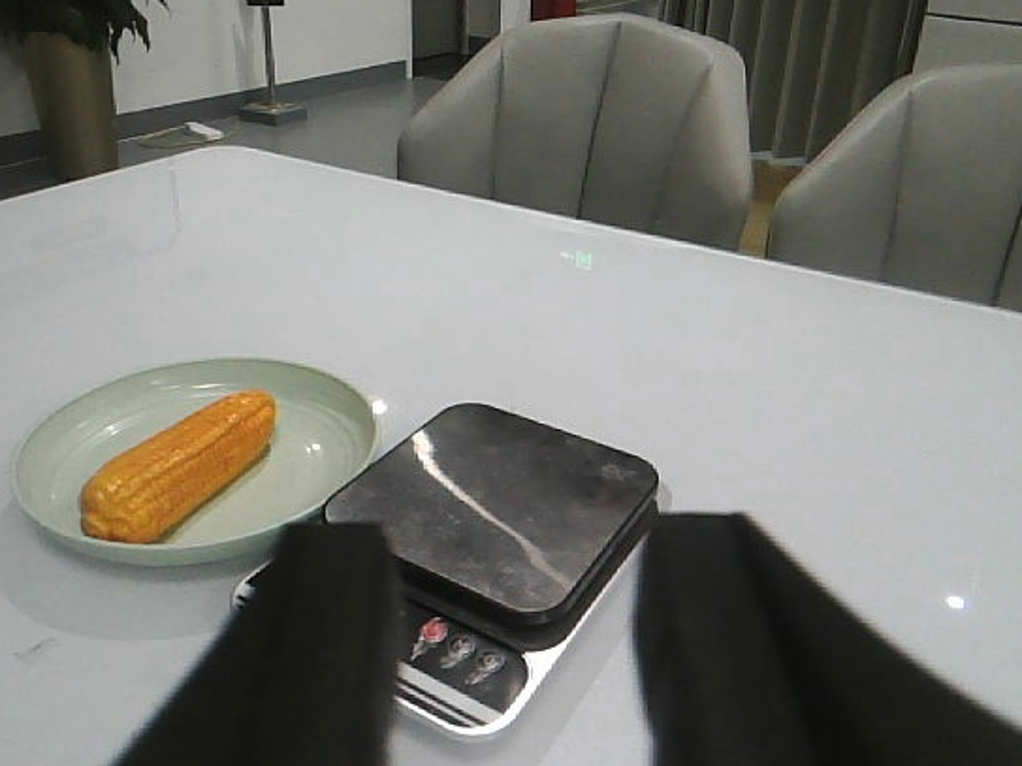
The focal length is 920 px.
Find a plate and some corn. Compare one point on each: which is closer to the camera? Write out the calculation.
Plate: at (326, 431), depth ≈ 57.5 cm
Corn: at (172, 473), depth ≈ 47.9 cm
Comparison: 47.9 < 57.5
Closer to the camera: corn
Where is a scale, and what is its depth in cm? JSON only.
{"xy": [511, 516], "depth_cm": 45.6}
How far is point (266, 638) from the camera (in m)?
0.088
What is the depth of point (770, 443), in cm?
60.0
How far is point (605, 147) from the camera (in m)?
1.255
